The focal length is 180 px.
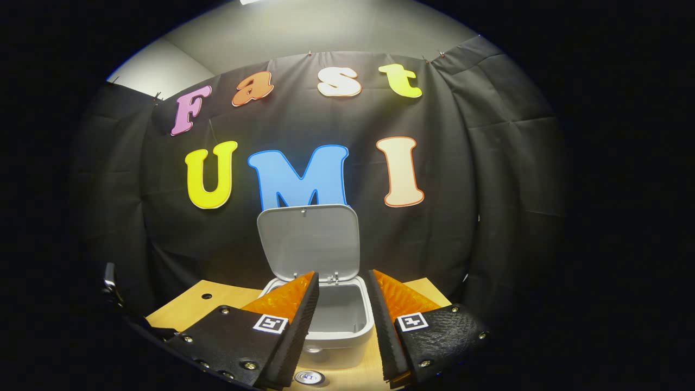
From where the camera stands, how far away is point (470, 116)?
58.8 cm

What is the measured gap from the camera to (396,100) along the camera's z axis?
0.621 m

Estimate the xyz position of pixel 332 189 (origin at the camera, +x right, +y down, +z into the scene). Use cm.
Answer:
(-3.9, -4.0, 58.7)

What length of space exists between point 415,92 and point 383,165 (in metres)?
0.493

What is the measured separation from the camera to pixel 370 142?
60.5 cm

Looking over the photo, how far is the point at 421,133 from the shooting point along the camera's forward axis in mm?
637

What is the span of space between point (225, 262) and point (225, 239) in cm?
12.9

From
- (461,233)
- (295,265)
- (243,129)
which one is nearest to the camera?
(295,265)

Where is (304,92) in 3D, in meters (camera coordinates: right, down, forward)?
(-0.158, -0.490, 0.564)

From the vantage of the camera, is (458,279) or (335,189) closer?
(335,189)

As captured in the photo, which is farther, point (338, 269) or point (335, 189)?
point (335, 189)

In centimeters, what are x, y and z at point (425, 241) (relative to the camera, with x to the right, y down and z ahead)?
(35.2, 20.5, 66.5)

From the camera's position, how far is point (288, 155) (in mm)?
565

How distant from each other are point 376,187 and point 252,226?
0.484 meters

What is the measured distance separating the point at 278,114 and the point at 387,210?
588 millimetres

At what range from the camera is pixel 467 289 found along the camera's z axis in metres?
0.615

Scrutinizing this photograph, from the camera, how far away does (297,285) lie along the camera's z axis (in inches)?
4.61

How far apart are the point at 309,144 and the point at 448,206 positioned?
630 millimetres

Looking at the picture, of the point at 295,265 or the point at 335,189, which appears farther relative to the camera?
the point at 335,189

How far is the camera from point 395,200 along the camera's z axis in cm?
62.9

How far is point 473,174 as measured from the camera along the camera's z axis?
64.2 cm

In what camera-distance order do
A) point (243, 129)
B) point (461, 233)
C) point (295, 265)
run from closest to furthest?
point (295, 265) < point (243, 129) < point (461, 233)

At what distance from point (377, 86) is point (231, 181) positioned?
0.749 m
